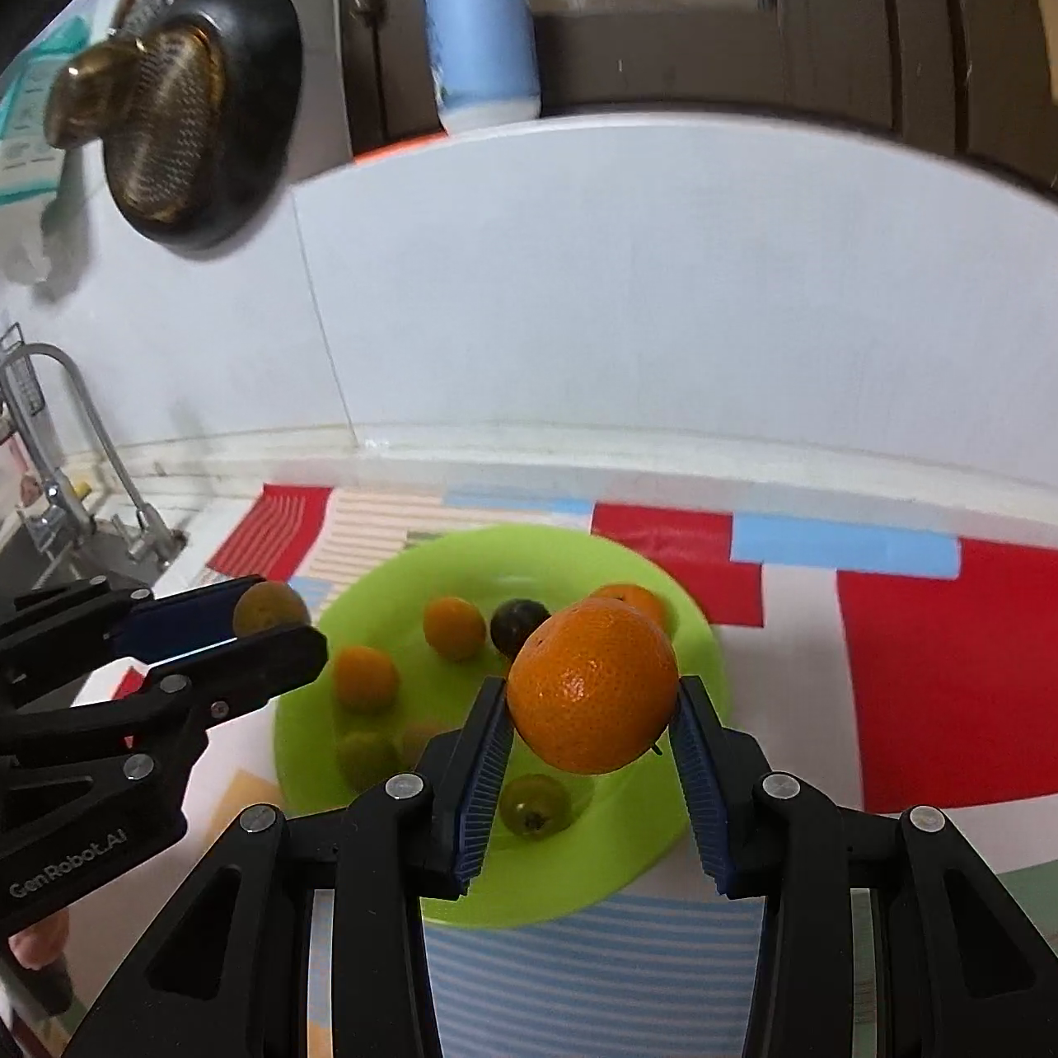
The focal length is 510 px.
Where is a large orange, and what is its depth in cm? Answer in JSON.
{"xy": [594, 685], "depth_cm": 9.7}
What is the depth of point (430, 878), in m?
0.063
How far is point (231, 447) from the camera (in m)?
0.375
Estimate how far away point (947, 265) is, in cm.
18.5
